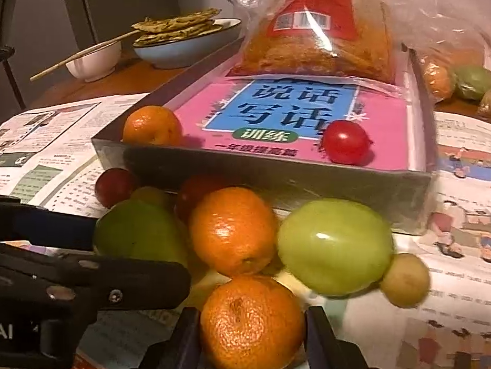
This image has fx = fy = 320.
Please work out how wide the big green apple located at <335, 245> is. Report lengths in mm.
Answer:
49 mm
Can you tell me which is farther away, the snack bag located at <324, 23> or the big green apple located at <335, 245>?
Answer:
the snack bag
